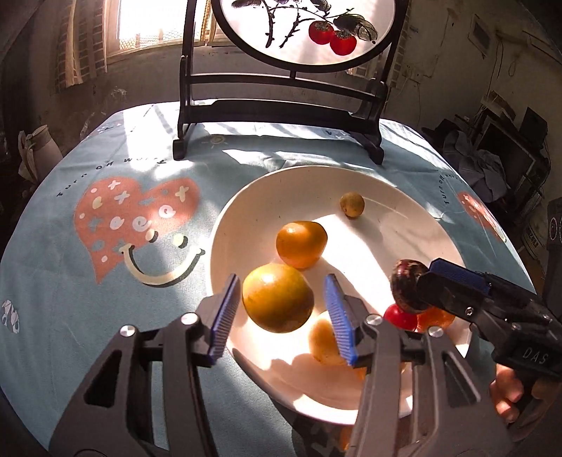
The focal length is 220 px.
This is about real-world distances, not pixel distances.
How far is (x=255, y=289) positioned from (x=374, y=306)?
10.8cm

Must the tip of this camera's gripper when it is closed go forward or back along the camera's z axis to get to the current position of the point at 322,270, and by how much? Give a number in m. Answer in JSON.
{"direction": "forward", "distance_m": 0.051}

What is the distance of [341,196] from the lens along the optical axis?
0.25 m

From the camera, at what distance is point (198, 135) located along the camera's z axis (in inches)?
12.79

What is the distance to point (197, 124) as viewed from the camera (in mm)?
364

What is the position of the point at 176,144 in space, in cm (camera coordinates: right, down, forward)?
(-15.0, -11.3, 27.0)

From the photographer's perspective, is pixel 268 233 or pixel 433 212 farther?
pixel 433 212

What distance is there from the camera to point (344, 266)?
18.8 centimetres

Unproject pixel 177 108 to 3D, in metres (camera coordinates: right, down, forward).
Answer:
(-0.237, -0.261, 0.403)

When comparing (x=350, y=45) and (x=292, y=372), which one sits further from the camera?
(x=350, y=45)

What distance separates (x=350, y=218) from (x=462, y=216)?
24.7 cm

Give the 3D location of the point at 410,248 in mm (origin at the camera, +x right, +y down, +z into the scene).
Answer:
(148, 28, 215)

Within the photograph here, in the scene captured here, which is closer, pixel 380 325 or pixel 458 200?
pixel 380 325

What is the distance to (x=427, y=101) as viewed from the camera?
2.976ft

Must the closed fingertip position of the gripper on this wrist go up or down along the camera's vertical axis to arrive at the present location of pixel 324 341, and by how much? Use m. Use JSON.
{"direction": "down", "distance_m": 0.035}

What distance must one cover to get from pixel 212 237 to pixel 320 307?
0.10 m

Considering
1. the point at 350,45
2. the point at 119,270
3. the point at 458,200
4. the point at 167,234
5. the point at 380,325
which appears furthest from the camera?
the point at 458,200

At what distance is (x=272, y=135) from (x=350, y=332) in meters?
0.35

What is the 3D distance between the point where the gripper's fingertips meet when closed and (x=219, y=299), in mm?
48

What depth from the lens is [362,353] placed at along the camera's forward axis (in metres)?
0.06

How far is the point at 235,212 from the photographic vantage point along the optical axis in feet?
0.59

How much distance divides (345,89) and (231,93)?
0.65m

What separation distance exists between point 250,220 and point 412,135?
0.57 m

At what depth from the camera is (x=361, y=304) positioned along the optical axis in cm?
8.8

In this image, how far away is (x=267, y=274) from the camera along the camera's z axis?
0.404ft

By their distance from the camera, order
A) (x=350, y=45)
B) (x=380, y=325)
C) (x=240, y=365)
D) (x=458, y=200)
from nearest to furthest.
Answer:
(x=380, y=325)
(x=240, y=365)
(x=350, y=45)
(x=458, y=200)

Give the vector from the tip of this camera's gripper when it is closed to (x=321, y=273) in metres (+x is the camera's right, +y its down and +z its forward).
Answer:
(0.035, 0.008, 0.049)
